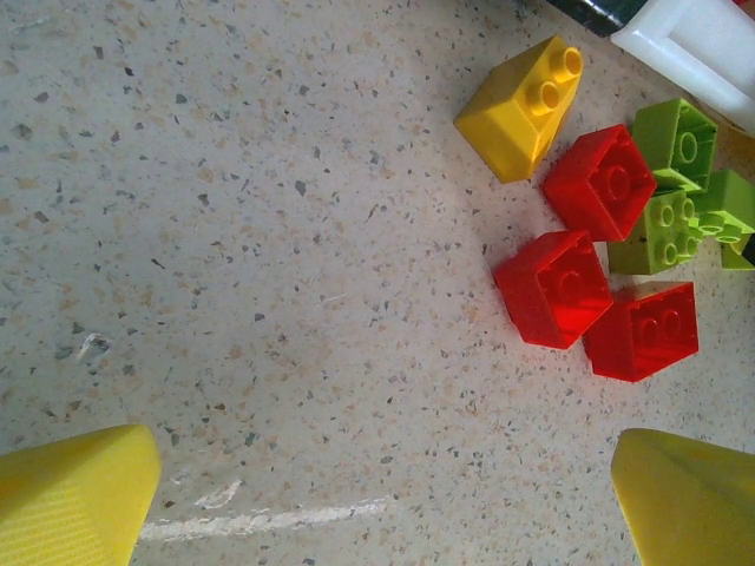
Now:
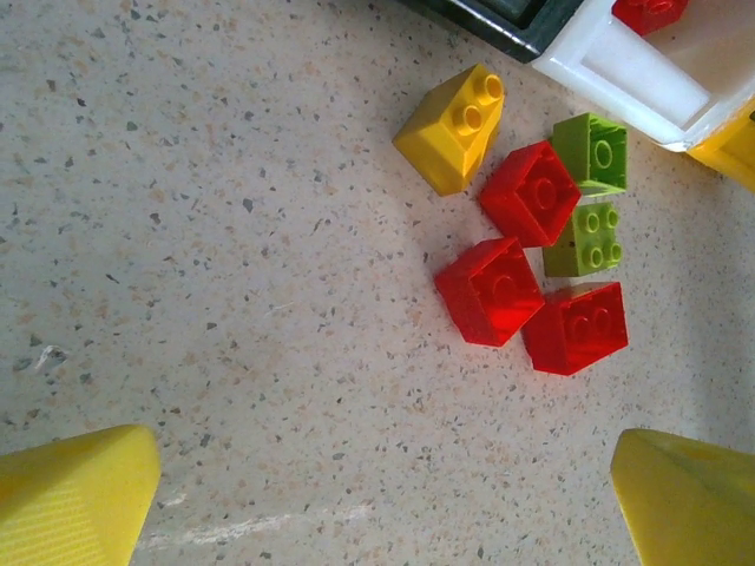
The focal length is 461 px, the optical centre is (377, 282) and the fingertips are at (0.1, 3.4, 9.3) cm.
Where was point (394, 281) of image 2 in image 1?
[451, 273]
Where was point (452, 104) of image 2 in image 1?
[526, 80]
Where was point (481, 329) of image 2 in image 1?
[543, 329]
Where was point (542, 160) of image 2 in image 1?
[616, 146]
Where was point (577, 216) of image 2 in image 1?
[650, 208]
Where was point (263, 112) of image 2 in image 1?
[319, 86]
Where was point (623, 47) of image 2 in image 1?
[718, 19]
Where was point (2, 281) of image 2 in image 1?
[45, 263]
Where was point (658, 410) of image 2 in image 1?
[721, 421]
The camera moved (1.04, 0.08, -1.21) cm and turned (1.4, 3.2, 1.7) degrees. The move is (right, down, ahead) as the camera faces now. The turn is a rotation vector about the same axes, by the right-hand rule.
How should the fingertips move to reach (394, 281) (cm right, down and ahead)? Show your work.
Match in image 1: (451, 273)
Lens distortion: small
With the camera's turn undone = (451, 273) rotated by (-1.4, -3.2, -1.7) degrees = (425, 282)
Disparity in x = 425 - 394 = 31 px
Pixels from centre = 425 - 377 = 48 px
Depth = (focal length · move right - pixels from centre · move ahead) / disparity = (461 · 1.04 - 48 · (-1.21)) / 31 = (479.44 - (-58.08)) / 31 = 537.52 / 31 = 17.3 cm
Right of the camera = (x - centre x) · depth / focal length = (394 - 377) · 17.3 / 461 = 0.6 cm
Down from the camera = (y - centre y) · depth / focal length = (281 - 282) · 17.3 / 461 = 0.0 cm
Offset = (right, down, depth) - fingertips = (0.6, 0.0, 17.3) - (0.1, 3.4, 9.3) = (0.5, -3.4, 8.0) cm
Would the fingertips close on that exact spot? no
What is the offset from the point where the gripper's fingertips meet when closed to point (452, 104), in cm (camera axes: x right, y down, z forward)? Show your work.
Match in image 1: (526, 80)
Lens distortion: small
With the camera's turn undone = (526, 80) rotated by (-1.4, -3.2, -1.7) degrees = (491, 93)
Disparity in x = 491 - 452 = 39 px
Pixels from centre = 491 - 377 = 114 px
Depth = (focal length · move right - pixels from centre · move ahead) / disparity = (461 · 1.04 - 114 · (-1.21)) / 39 = (479.44 - (-137.94)) / 39 = 617.38 / 39 = 15.8 cm
Right of the camera = (x - centre x) · depth / focal length = (452 - 377) · 15.8 / 461 = 2.6 cm
Down from the camera = (y - centre y) · depth / focal length = (104 - 282) · 15.8 / 461 = -6.1 cm
Offset = (right, down, depth) - fingertips = (2.6, -6.1, 15.8) - (0.1, 3.4, 9.3) = (2.5, -9.5, 6.5) cm
Would the fingertips close on that exact spot? no
